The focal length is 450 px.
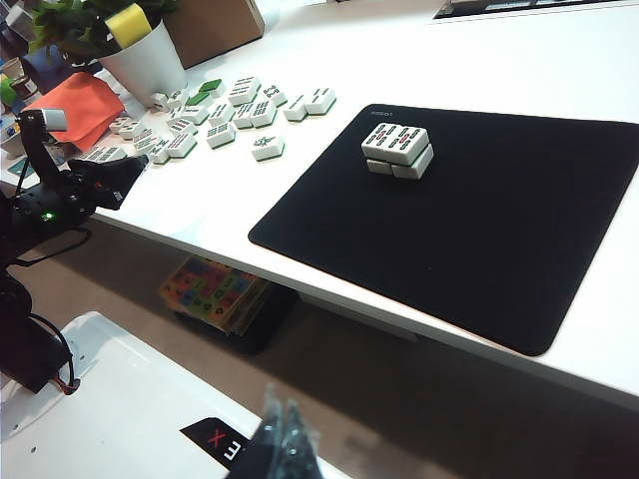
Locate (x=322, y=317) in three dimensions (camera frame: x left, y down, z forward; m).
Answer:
(0.007, 0.248, 1.406)

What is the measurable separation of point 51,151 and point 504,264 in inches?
36.85

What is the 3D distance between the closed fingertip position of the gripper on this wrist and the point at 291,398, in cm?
123.8

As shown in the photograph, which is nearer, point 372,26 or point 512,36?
point 512,36

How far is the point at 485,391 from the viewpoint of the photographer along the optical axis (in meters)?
1.091

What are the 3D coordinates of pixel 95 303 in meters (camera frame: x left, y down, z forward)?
(0.945, 0.271, 1.876)

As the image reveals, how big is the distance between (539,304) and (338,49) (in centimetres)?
66.0

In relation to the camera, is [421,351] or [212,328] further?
[212,328]

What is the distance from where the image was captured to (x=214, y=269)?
56.06 inches

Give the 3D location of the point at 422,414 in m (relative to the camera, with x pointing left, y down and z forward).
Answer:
(-0.237, 0.429, 1.105)

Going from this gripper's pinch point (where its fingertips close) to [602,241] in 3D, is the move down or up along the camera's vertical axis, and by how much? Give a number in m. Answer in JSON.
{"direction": "up", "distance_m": 0.034}

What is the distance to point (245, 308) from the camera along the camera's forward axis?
1.313 m

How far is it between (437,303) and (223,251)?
286 millimetres

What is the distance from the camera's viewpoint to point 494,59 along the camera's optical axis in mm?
646

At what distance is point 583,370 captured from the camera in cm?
32.8

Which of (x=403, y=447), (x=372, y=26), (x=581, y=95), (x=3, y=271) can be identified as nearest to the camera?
(x=3, y=271)

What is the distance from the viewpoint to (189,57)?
3.564 feet

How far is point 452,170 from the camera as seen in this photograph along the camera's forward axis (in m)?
0.518

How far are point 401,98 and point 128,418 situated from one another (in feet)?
1.777

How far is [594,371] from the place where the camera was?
32.5 centimetres

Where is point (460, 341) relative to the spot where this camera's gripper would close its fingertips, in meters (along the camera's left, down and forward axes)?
(-0.124, 0.051, 0.290)

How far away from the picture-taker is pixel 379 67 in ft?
2.481

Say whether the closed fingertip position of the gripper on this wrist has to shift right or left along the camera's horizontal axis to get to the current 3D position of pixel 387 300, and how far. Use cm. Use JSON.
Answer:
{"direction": "right", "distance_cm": 6.9}

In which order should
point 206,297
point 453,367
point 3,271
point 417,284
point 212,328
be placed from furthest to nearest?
point 212,328
point 206,297
point 453,367
point 3,271
point 417,284

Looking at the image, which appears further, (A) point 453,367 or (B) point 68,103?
(A) point 453,367

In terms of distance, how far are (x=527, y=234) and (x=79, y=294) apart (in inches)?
78.45

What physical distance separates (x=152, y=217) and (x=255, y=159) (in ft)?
0.591
